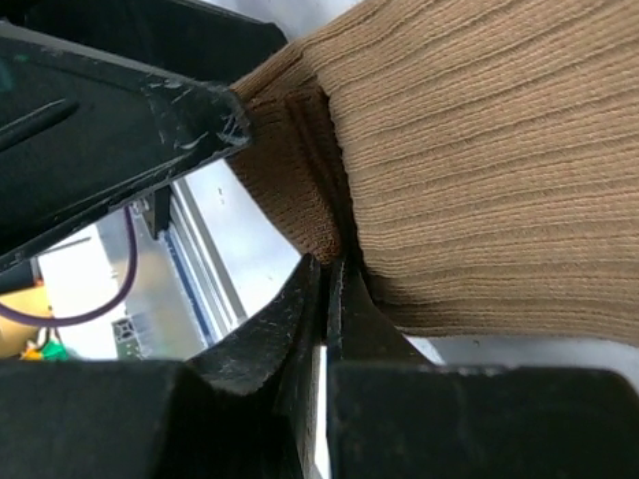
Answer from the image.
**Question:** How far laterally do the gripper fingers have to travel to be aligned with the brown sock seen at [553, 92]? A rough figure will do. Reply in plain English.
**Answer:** Probably 4 cm to the right.

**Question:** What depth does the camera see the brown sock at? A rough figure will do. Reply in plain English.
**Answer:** The brown sock sits about 8 cm away.

